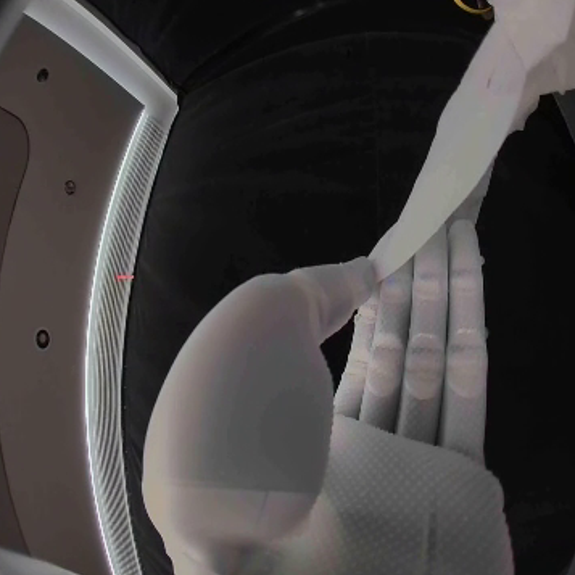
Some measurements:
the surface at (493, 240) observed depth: 0.400 meters
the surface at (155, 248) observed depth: 1.080 meters
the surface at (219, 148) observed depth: 0.931 meters
